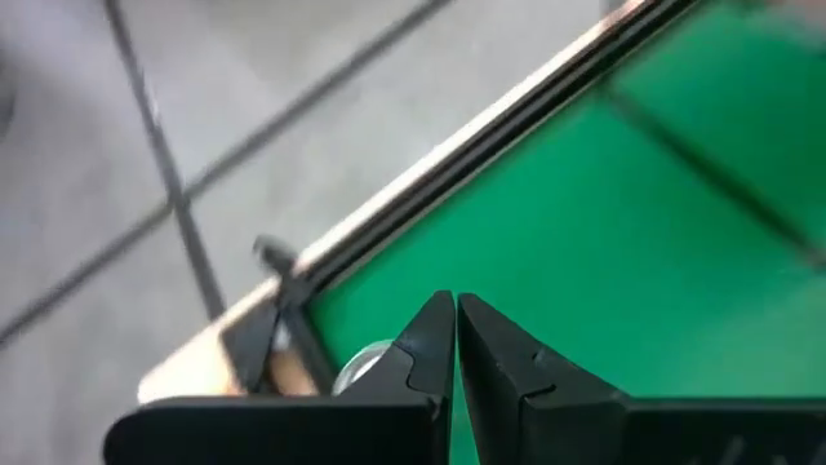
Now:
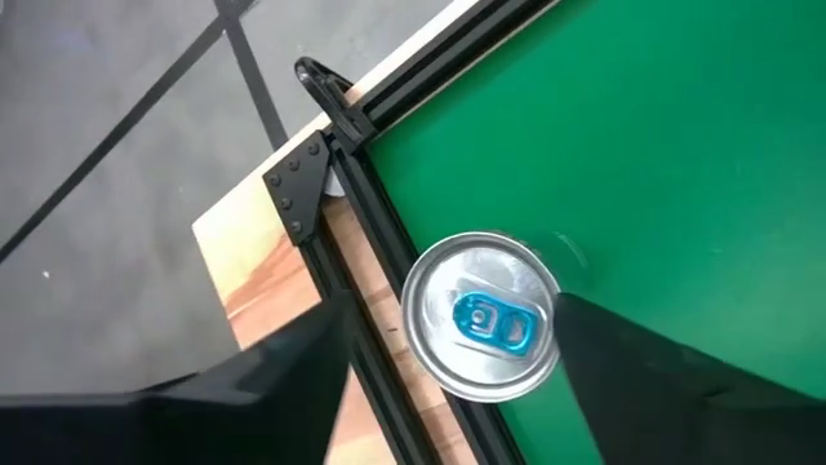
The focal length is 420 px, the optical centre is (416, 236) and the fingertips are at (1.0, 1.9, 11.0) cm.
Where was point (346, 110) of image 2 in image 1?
[293, 277]
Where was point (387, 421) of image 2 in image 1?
out of view
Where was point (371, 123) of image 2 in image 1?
[311, 286]
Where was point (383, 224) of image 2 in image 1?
[321, 368]
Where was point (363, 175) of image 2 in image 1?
[305, 327]
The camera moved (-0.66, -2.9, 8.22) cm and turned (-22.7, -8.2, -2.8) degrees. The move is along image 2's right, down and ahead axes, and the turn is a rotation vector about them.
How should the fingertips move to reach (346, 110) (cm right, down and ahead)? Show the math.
Match in image 1: (293, 277)
Lens distortion: small
Corrected for the turn = (293, 277) rotated by (22.7, 8.2, 2.8) degrees = (355, 103)
Shift in x = 355 - 346 = 9 px, too small to triangulate
Depth: about 27.4 cm
Right of the camera = (x - centre x) * depth / focal length = (346 - 416) * 27.4 / 420 = -4.6 cm
Down from the camera = (y - centre y) * depth / focal length = (110 - 236) * 27.4 / 420 = -8.2 cm
From the fingertips = (right, down, depth) - fingertips = (-4.6, -8.2, 27.4) - (1.0, 1.9, 11.0) = (-5.6, -10.1, 16.4) cm
Is that point where the fingertips would close? no
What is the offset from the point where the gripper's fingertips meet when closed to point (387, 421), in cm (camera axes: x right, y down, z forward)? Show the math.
Match in image 1: out of view, so can't triangulate
Depth: about 27.2 cm
Right of the camera = (x - centre x) * depth / focal length = (387 - 416) * 27.2 / 420 = -1.9 cm
Down from the camera = (y - centre y) * depth / focal length = (421 - 236) * 27.2 / 420 = 12.0 cm
From the fingertips = (right, down, depth) - fingertips = (-1.9, 12.0, 27.2) - (1.0, 1.9, 11.0) = (-2.9, 10.1, 16.2) cm
Is that point where the fingertips would close? no
